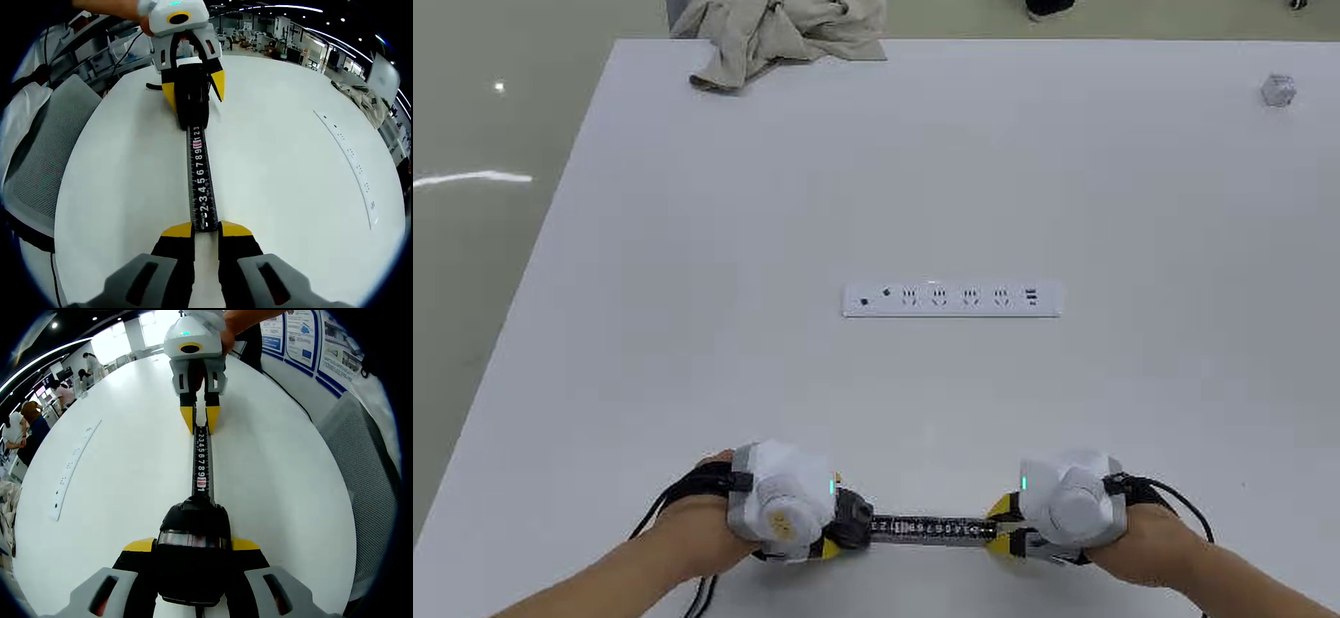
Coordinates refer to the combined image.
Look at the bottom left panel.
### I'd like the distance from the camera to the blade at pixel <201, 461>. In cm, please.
About 18.5 cm from the camera.

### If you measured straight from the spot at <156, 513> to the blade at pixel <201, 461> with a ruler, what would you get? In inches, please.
~3.5 in

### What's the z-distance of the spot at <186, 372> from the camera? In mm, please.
171 mm, roughly.

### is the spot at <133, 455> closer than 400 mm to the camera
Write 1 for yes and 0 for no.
1

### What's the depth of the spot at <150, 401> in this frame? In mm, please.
315 mm or so.

